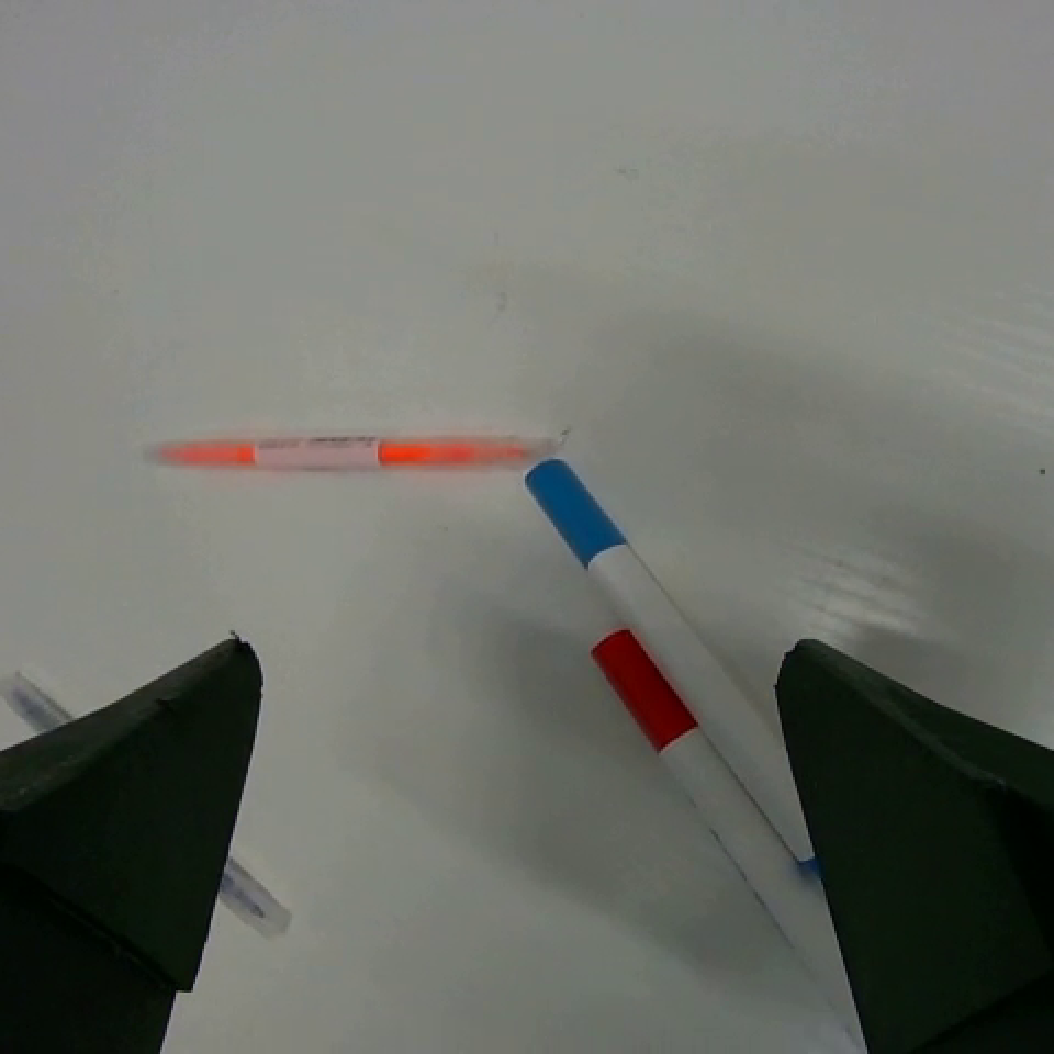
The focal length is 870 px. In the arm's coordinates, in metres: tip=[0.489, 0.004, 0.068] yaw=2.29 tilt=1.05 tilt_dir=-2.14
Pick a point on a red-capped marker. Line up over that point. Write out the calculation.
Red-capped marker: pixel (694, 758)
Going straight down, the gripper lands at: (648, 658)
Gap right in the image ≈ 0.011 m
Gap up in the image ≈ -0.024 m
Image right, in the arm's axes = (cos(yaw), sin(yaw)) = (cos(2.29), sin(2.29)) = (-0.659, 0.752)
Image up, in the arm's axes = (-sin(yaw), cos(yaw)) = (-0.752, -0.659)
Move = gap right × image right + gap up × image up = 0.011 × (-0.659, 0.752) + (-0.024) × (-0.752, -0.659) = (0.011, 0.024) m
Goal = tip + move = (0.489, 0.004) + (0.011, 0.024) = (0.500, 0.028) m
Distance to move = √(0.011² + 0.024²) = 0.026 m
Already lined up (within 0.02 m)? 0.026 ≥ 0.02, so no
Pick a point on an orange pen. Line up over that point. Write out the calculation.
Orange pen: pixel (348, 455)
Going straight down, the gripper lands at: (648, 658)
Gap right in the image ≈ -0.093 m
Gap up in the image ≈ 0.060 m
Image right, in the arm's axes = (cos(yaw), sin(yaw)) = (cos(2.29), sin(2.29)) = (-0.659, 0.752)
Image up, in the arm's axes = (-sin(yaw), cos(yaw)) = (-0.752, -0.659)
Move = gap right × image right + gap up × image up = -0.093 × (-0.659, 0.752) + 0.060 × (-0.752, -0.659) = (0.016, -0.109) m
Goal = tip + move = (0.489, 0.004) + (0.016, -0.109) = (0.505, -0.105) m
Distance to move = √(0.016² + (-0.109)²) = 0.110 m
Already lined up (within 0.02 m)? 0.110 ≥ 0.02, so no
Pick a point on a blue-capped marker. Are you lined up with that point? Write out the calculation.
Blue-capped marker: pixel (633, 589)
Going straight down, the gripper lands at: (648, 658)
Gap right in the image ≈ -0.004 m
Gap up in the image ≈ 0.017 m
Image right, in the arm's axes = (cos(yaw), sin(yaw)) = (cos(2.29), sin(2.29)) = (-0.659, 0.752)
Image up, in the arm's axes = (-sin(yaw), cos(yaw)) = (-0.752, -0.659)
Move = gap right × image right + gap up × image up = -0.004 × (-0.659, 0.752) + 0.017 × (-0.752, -0.659) = (-0.010, -0.014) m
Goal = tip + move = (0.489, 0.004) + (-0.010, -0.014) = (0.479, -0.010) m
Distance to move = √((-0.010)² + (-0.014)²) = 0.017 m
Lined up (within 0.02 m)? 0.017 < 0.02, so yes
